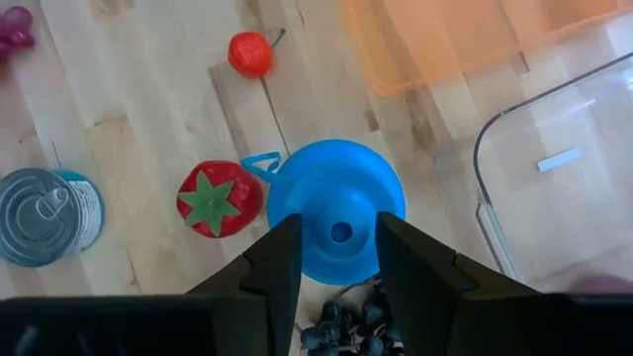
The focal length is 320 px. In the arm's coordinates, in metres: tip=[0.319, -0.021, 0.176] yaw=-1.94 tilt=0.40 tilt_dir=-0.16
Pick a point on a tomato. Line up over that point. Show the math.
Tomato: at (221, 194)
Going straight down, the gripper lands at: (346, 230)
Offset right in the picture ≈ -0.092 m
Offset up in the picture ≈ 0.008 m
Picture right, in the arm's axes = (cos(yaw), sin(yaw)) = (cos(-1.94), sin(-1.94)) = (-0.361, -0.933)
Picture up, in the arm's axes = (-sin(yaw), cos(yaw)) = (0.933, -0.361)
Move = offset right × picture right + offset up × picture up = -0.092 × (-0.361, -0.933) + 0.008 × (0.933, -0.361) = (0.041, 0.083) m
New position = tip + move = (0.319, -0.021) + (0.041, 0.083) = (0.360, 0.062) m
Distance to move = √(0.041² + 0.083²) = 0.093 m
Lined up to begin with (within 0.02 m)? 0.093 ≥ 0.02, so no
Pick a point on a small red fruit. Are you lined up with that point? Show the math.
Small red fruit: at (249, 45)
Going straight down, the gripper lands at: (346, 230)
Offset right in the picture ≈ -0.078 m
Offset up in the picture ≈ 0.131 m
Picture right, in the arm's axes = (cos(yaw), sin(yaw)) = (cos(-1.94), sin(-1.94)) = (-0.361, -0.933)
Picture up, in the arm's axes = (-sin(yaw), cos(yaw)) = (0.933, -0.361)
Move = offset right × picture right + offset up × picture up = -0.078 × (-0.361, -0.933) + 0.131 × (0.933, -0.361) = (0.150, 0.025) m
New position = tip + move = (0.319, -0.021) + (0.150, 0.025) = (0.469, 0.004) m
Distance to move = √(0.150² + 0.025²) = 0.152 m
Lined up (within 0.02 m)? 0.152 ≥ 0.02, so no
